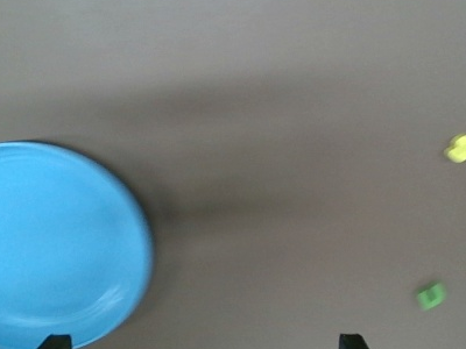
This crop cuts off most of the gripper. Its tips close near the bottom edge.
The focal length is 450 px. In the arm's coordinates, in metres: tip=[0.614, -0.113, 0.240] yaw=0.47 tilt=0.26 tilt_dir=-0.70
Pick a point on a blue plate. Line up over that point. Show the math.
Blue plate: at (23, 241)
Where the gripper would land: (193, 155)
Offset right in the picture ≈ -0.154 m
Offset up in the picture ≈ -0.069 m
Picture right, in the arm's axes = (cos(yaw), sin(yaw)) = (cos(0.47), sin(0.47)) = (0.892, 0.453)
Picture up, in the arm's axes = (-sin(yaw), cos(yaw)) = (-0.453, 0.892)
Move = offset right × picture right + offset up × picture up = -0.154 × (0.892, 0.453) + (-0.069) × (-0.453, 0.892) = (-0.106, -0.131) m
New position = tip + move = (0.614, -0.113) + (-0.106, -0.131) = (0.508, -0.244) m
Length of the move = √((-0.106)² + (-0.131)²) = 0.169 m
Lined up already (within 0.02 m)? 0.169 ≥ 0.02, so no
